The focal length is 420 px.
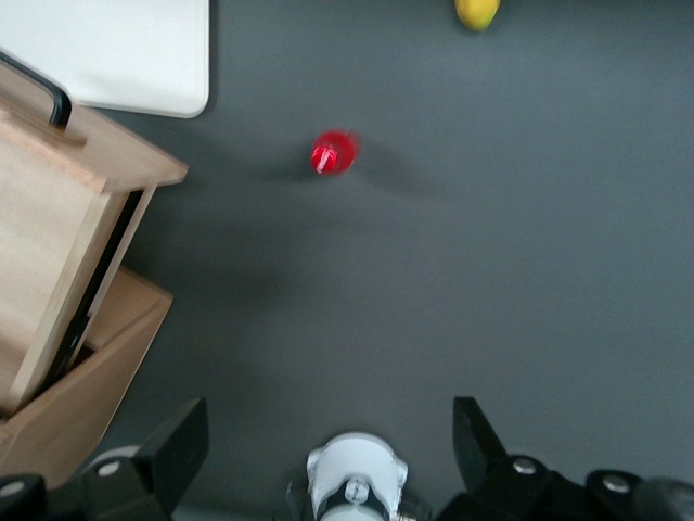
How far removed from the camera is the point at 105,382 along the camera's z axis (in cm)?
58.8

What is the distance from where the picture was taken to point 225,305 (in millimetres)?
697

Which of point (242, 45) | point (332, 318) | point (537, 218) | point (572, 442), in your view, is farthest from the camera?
point (572, 442)

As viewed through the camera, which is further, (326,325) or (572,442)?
(572,442)

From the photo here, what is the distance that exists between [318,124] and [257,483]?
2.216 ft

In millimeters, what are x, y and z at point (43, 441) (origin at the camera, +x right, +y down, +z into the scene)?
(-351, 205, 472)

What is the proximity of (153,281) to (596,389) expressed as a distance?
77.3 centimetres

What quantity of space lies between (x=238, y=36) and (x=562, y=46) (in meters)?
0.444

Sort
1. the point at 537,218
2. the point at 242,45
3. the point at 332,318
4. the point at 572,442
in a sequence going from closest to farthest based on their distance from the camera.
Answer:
1. the point at 242,45
2. the point at 537,218
3. the point at 332,318
4. the point at 572,442

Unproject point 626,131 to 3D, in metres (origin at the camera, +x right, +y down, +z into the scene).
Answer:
(0.390, -0.184, 0.588)

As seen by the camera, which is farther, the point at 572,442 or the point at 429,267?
the point at 572,442

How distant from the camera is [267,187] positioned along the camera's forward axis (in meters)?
0.636

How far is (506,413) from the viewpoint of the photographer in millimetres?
737

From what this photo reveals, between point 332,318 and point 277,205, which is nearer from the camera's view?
point 277,205

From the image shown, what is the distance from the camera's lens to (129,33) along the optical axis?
577mm

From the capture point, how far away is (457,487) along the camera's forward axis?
2.597ft

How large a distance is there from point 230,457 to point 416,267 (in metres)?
0.509

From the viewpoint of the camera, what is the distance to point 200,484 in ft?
2.666

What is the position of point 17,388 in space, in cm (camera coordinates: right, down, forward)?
(-33.1, 12.6, 41.0)

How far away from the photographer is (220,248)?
0.667m

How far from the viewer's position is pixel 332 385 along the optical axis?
0.734 metres

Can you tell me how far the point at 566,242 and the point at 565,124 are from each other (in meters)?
0.175

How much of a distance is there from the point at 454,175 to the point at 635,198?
0.887 ft
